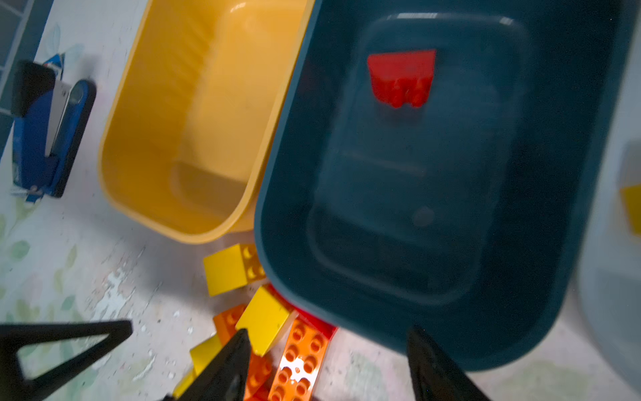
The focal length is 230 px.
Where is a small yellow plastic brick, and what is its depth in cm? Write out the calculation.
Pixel: (265, 319)
Edge pixels: (245, 308), (280, 336)
Span in the image = √((280 − 245)² + (336 − 308)²) = 45 px
Real span ≈ 3.4 cm
Depth = focal length × real span / span in the image = 230 × 3.4 / 45 = 17.4 cm
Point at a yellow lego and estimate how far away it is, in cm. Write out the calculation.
Pixel: (232, 268)
Edge pixels: (224, 249), (238, 287)
Span in the image = √((238 − 224)² + (287 − 249)²) = 40 px
Real span ≈ 3.2 cm
Depth = focal length × real span / span in the image = 230 × 3.2 / 40 = 18.4 cm
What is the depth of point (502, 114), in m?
0.172
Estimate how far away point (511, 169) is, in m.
0.164
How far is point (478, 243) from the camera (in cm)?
16.6
